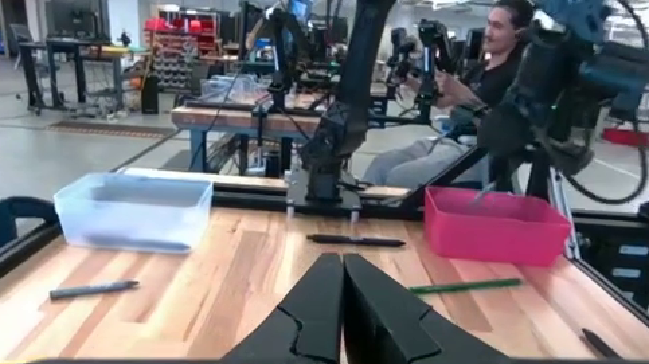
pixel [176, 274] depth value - 51 centimeters
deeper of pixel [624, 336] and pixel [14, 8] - Pixel [14, 8]
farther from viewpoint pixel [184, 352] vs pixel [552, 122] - Pixel [552, 122]
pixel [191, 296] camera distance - 47 centimeters
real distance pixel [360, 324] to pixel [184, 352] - 36 centimeters
